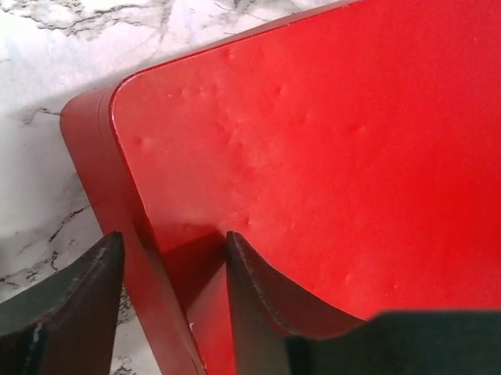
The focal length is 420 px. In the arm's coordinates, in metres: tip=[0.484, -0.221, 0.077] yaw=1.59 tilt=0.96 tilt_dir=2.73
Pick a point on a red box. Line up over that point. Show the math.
Red box: pixel (330, 137)
Going straight down, the gripper lands at: (173, 240)
Error right in the picture ~ 0.068 m
Error up in the picture ~ 0.040 m
Picture right, in the arm's axes = (cos(yaw), sin(yaw)) = (cos(1.59), sin(1.59)) = (-0.019, 1.000)
Picture up, in the arm's axes = (-sin(yaw), cos(yaw)) = (-1.000, -0.019)
Move = error right * picture right + error up * picture up = 0.068 * (-0.019, 1.000) + 0.040 * (-1.000, -0.019) = (-0.041, 0.067) m
Target = tip + move = (0.484, -0.221) + (-0.041, 0.067) = (0.443, -0.154) m
Distance to move = sqrt((-0.041)**2 + 0.067**2) = 0.079 m
Lined up to begin with (within 0.02 m)? 0.079 >= 0.02, so no
